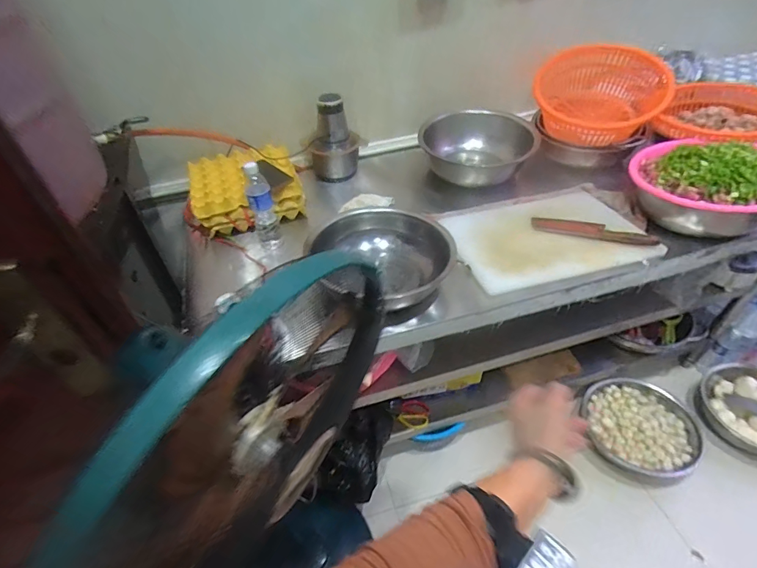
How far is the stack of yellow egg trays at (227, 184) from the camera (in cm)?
118.1
